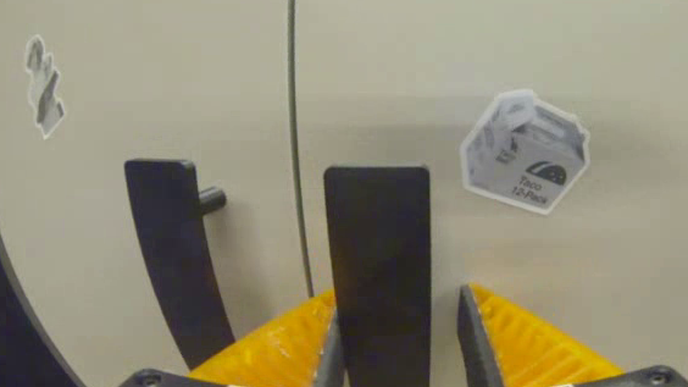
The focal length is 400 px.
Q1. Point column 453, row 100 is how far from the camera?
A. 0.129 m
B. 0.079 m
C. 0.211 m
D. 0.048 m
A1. A

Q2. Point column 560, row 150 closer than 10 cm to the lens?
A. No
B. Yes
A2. A

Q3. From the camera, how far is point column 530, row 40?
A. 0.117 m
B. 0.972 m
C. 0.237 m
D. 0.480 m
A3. A

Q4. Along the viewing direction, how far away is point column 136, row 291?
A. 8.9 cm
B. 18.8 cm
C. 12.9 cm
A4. B

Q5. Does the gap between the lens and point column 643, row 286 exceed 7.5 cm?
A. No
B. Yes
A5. B

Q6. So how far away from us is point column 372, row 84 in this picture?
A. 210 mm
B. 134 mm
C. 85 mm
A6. B

